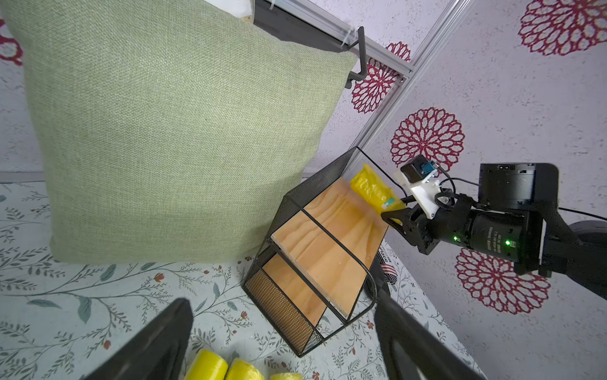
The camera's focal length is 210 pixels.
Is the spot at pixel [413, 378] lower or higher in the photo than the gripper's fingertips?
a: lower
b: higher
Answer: a
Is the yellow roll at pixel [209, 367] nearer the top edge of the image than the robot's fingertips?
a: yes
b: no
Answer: b
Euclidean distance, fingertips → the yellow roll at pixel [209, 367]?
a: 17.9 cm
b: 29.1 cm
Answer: b
